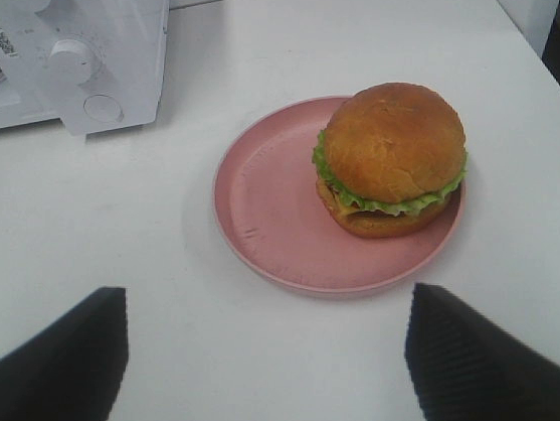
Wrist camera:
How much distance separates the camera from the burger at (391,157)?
Depth: 35.1cm.

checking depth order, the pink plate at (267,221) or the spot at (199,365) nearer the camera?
The spot at (199,365) is closer.

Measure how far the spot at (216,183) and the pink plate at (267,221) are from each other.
Straight line: 5.8cm.

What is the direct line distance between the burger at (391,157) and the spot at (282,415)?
They're about 18.8cm apart.

